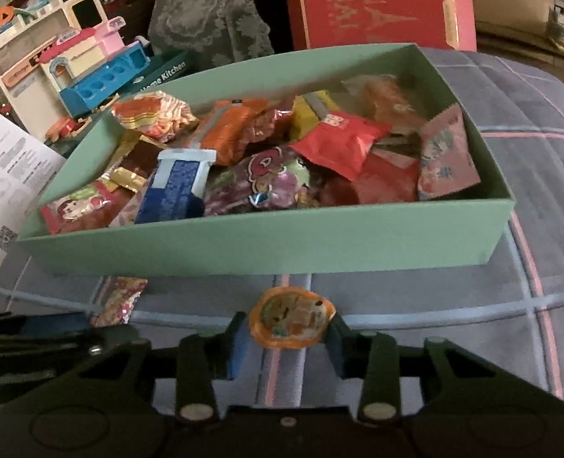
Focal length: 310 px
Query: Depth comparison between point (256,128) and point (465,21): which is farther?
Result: Point (465,21).
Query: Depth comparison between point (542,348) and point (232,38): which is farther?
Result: Point (232,38).
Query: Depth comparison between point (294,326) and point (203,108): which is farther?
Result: Point (203,108).
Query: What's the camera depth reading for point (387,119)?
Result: 22.5cm.
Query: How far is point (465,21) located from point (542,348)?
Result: 53.7cm.
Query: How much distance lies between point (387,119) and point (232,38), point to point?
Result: 80.1cm.
